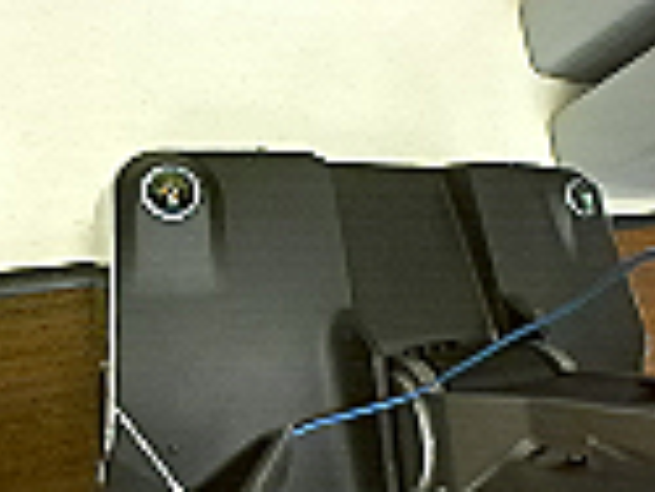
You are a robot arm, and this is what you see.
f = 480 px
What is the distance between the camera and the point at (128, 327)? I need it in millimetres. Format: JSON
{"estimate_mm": 434}

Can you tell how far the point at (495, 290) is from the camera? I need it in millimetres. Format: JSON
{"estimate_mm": 565}

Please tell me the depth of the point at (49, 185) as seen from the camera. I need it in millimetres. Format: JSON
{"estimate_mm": 706}

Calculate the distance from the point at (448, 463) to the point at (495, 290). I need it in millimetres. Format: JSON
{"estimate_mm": 247}

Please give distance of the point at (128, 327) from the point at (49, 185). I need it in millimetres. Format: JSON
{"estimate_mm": 384}

